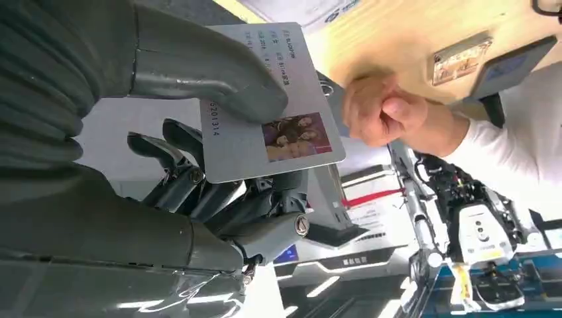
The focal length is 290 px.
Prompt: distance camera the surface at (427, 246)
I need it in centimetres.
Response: About 189.8 centimetres

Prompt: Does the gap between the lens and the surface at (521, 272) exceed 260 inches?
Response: No

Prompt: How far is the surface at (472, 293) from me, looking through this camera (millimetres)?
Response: About 1820 millimetres

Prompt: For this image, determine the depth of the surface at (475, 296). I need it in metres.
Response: About 1.812 metres

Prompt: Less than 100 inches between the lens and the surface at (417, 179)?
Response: Yes

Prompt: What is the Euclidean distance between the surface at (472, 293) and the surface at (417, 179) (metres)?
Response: About 0.792 metres

